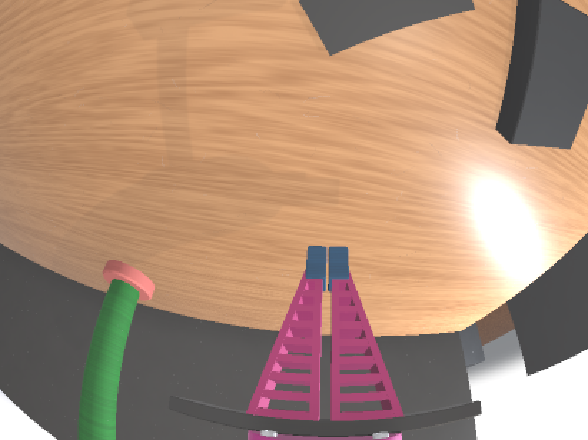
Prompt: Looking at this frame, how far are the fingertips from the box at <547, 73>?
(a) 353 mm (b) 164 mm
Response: (b) 164 mm

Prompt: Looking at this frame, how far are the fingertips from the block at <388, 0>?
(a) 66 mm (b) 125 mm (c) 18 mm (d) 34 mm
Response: (b) 125 mm

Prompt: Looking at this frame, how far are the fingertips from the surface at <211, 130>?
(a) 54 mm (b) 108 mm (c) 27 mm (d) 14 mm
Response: (b) 108 mm

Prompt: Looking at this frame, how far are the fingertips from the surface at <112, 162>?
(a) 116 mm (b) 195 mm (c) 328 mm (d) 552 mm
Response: (b) 195 mm

